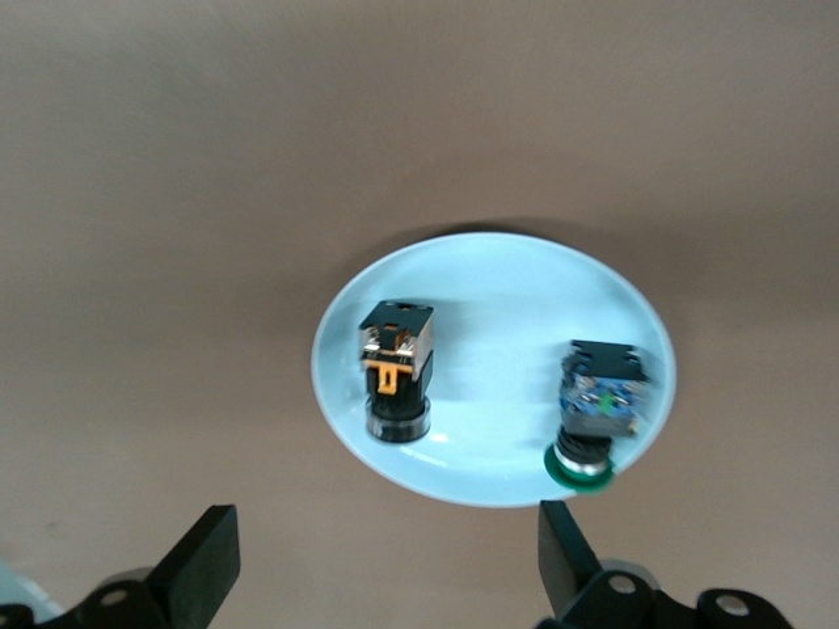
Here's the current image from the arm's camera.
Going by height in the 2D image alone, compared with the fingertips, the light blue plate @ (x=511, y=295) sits higher.
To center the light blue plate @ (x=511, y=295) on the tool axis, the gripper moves 54 mm right and 67 mm up.
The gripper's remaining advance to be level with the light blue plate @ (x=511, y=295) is 93 mm.
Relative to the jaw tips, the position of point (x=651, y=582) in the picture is lower.
